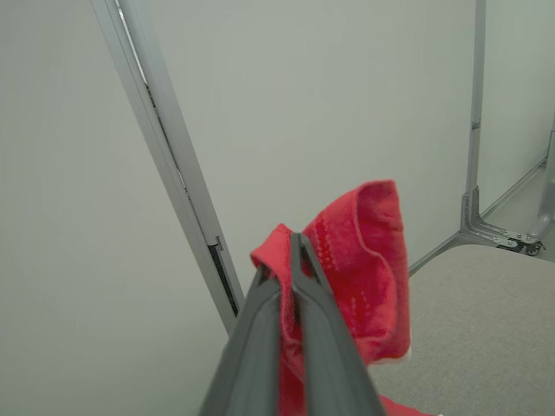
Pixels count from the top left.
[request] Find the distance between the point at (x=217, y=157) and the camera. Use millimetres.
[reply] 542mm
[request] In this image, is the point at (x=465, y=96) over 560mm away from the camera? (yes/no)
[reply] yes
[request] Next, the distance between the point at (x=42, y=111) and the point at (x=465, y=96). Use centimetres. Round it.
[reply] 111cm
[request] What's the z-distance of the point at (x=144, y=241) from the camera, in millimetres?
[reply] 508mm
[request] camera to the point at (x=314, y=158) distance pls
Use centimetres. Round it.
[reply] 66cm
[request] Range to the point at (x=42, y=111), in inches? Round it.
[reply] 16in
